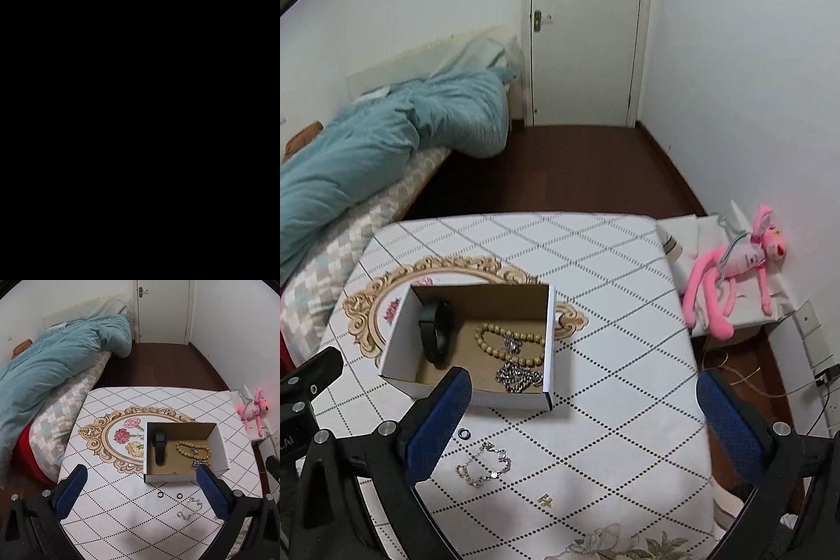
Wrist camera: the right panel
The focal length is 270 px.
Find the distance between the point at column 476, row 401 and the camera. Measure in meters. 0.252 m
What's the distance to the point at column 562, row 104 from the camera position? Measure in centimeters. 190.1 cm
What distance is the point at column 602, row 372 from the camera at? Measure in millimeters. 298 mm
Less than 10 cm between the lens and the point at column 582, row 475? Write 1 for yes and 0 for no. 0
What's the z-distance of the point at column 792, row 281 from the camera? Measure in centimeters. 56.7 cm
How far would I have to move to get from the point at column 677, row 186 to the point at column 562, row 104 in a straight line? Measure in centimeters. 123.4 cm
